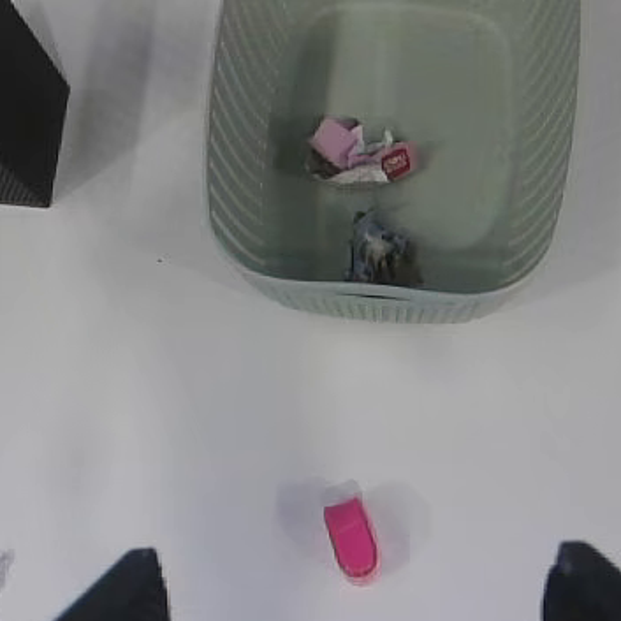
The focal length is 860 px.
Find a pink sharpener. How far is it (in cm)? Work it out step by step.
Pixel: (347, 519)
Edge pixels: (341, 501), (366, 582)
Apparent span = √((366 - 341)² + (582 - 501)²) = 85 px
True span ≈ 3.9 cm
Distance = focal length · true span / apparent span = 860 · 3.9 / 85 = 39.5 cm
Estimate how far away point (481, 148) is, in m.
0.457
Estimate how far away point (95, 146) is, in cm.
46.9
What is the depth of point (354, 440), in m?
0.431
